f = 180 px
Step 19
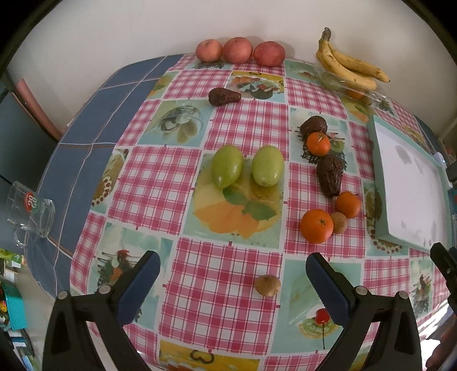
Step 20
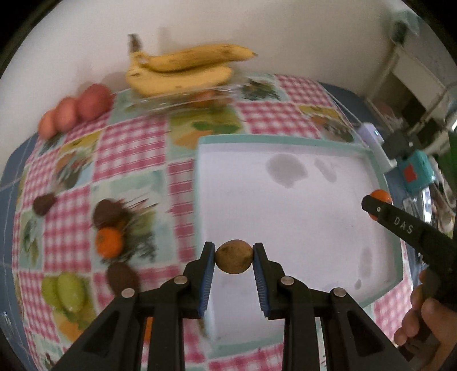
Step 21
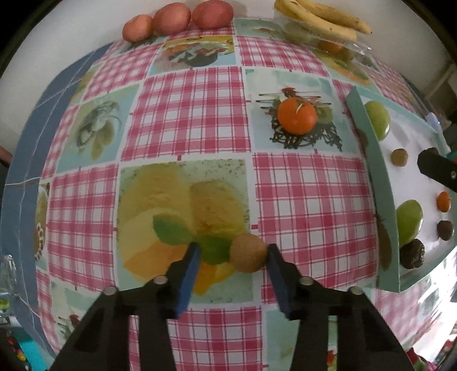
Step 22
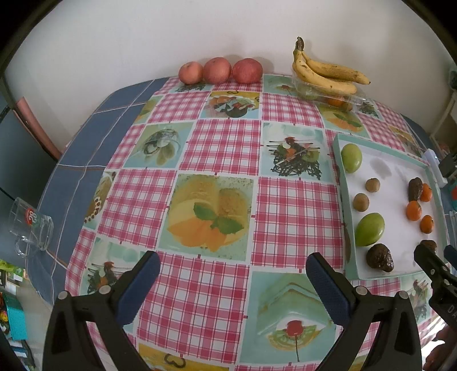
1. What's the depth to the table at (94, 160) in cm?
29.9cm.
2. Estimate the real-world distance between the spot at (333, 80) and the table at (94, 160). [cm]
57.7cm.
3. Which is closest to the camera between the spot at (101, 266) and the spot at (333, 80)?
The spot at (101, 266).
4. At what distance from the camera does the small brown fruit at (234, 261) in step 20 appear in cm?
10.9cm.
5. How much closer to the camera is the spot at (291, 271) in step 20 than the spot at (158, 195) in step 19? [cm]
4.0cm.
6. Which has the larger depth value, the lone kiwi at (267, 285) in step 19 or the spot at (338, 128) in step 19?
The spot at (338, 128) in step 19.
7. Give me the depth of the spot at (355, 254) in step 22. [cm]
15.8cm.
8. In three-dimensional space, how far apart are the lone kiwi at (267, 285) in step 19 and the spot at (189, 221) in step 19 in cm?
11.5cm.
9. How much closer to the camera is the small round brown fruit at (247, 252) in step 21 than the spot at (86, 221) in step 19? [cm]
10.2cm.
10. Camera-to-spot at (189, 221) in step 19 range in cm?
20.6cm.
